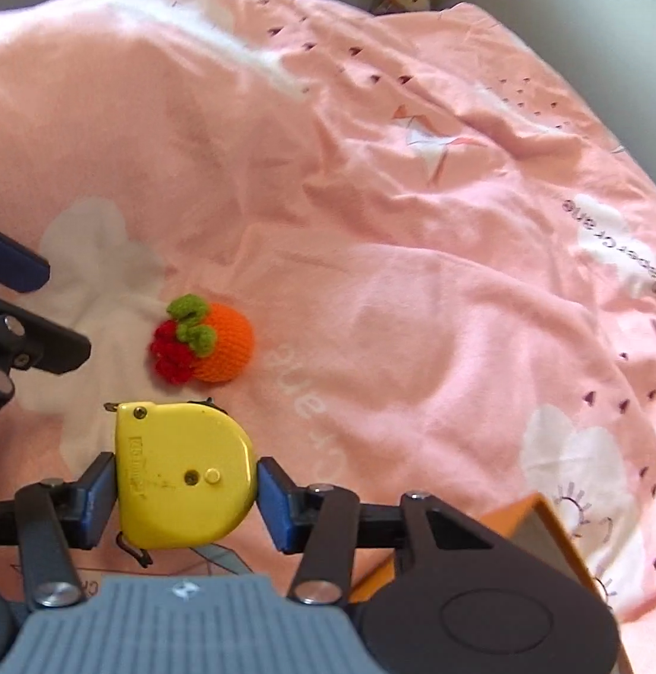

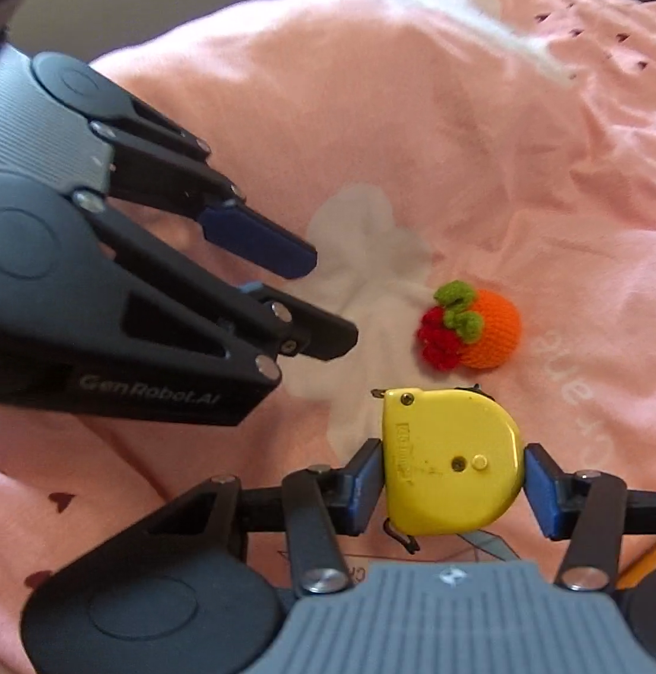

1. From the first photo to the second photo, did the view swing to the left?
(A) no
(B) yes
B
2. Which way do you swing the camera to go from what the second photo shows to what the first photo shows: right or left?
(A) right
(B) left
A
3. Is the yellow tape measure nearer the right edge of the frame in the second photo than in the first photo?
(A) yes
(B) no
A
